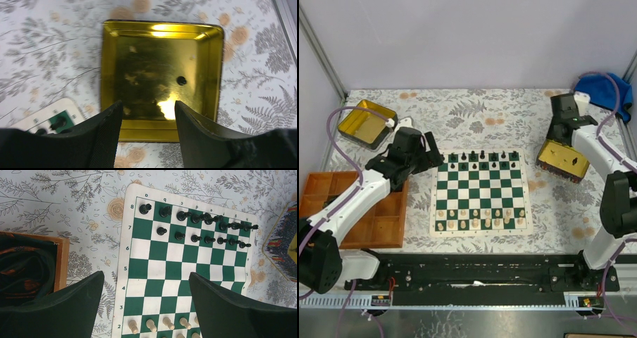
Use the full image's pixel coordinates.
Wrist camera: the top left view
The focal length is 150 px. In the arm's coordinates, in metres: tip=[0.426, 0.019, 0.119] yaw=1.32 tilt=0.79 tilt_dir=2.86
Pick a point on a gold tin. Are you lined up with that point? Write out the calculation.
Gold tin: at (108, 69)
Going straight down, the gripper lands at: (147, 90)
Error right in the picture ≈ -0.061 m
Error up in the picture ≈ 0.036 m
Picture right, in the arm's axes = (cos(yaw), sin(yaw)) = (cos(1.32), sin(1.32)) = (0.248, 0.969)
Picture up, in the arm's axes = (-sin(yaw), cos(yaw)) = (-0.969, 0.248)
Move = error right × picture right + error up × picture up = -0.061 × (0.248, 0.969) + 0.036 × (-0.969, 0.248) = (-0.050, -0.050) m
Target = tip + move = (0.426, 0.019) + (-0.050, -0.050) = (0.376, -0.031) m
Length of the move = √((-0.050)² + (-0.050)²) = 0.071 m
Lined up (within 0.02 m)? 0.071 ≥ 0.02, so no
